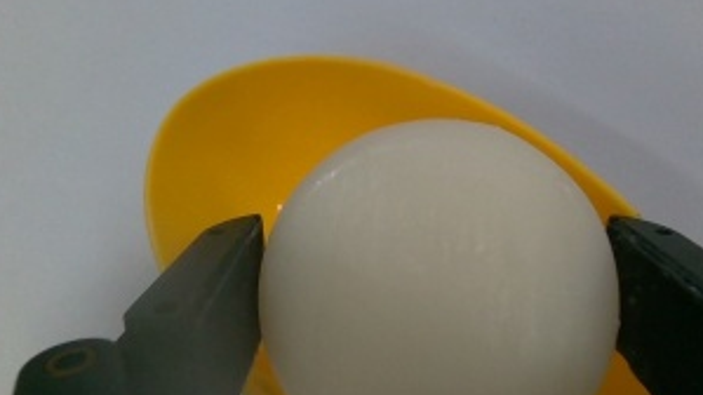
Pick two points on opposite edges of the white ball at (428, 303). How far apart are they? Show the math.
Actual size ~ 5.7 cm
Opposite edges: (262, 303), (617, 303)
Size in pixels = 617 - 262 = 355 px
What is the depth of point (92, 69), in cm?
18.8
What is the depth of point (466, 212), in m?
0.076
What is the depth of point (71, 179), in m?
0.178
